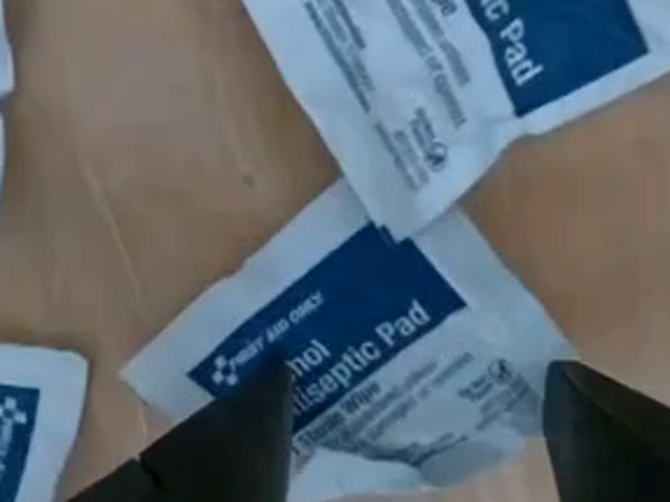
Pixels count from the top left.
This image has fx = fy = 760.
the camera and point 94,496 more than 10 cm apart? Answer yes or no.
No
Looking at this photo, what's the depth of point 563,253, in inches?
4.1 in
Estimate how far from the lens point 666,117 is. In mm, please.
100 mm
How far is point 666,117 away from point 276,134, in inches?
2.0 in
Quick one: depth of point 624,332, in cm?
11.0 cm
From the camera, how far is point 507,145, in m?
0.100 m
